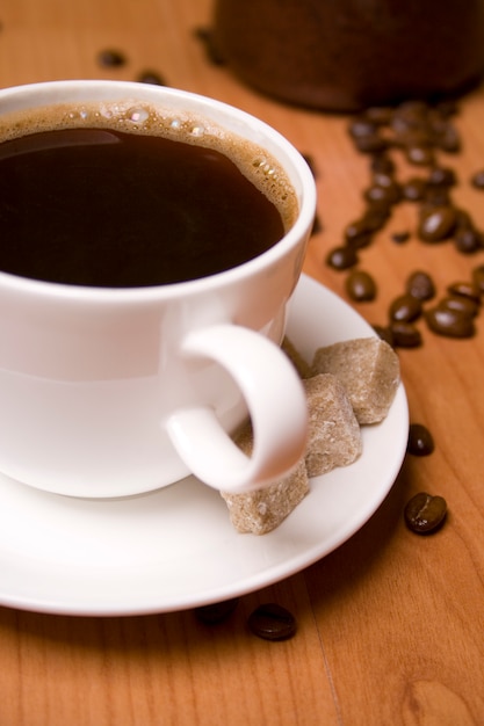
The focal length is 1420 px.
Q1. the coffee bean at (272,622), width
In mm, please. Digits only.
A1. 8

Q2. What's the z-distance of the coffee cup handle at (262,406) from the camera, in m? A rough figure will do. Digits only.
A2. 0.27

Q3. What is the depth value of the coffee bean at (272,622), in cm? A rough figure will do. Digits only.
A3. 32

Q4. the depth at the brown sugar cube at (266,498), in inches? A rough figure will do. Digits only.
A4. 12

